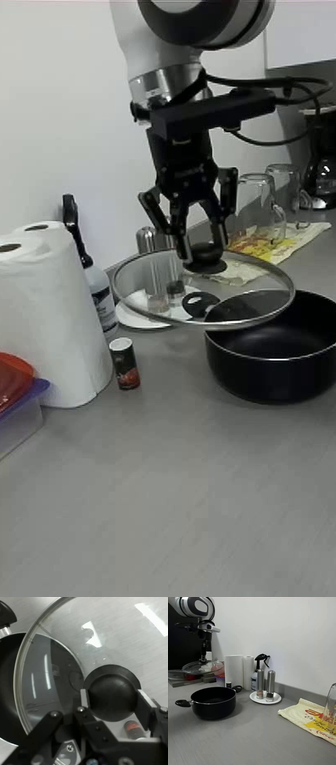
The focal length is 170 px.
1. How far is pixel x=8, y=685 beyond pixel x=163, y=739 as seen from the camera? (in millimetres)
341mm
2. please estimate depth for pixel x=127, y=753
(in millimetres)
77mm
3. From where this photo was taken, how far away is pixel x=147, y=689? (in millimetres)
451mm
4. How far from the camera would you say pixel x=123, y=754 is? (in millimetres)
76mm
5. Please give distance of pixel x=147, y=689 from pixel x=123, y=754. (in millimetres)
404mm
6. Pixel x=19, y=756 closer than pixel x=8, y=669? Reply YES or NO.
YES
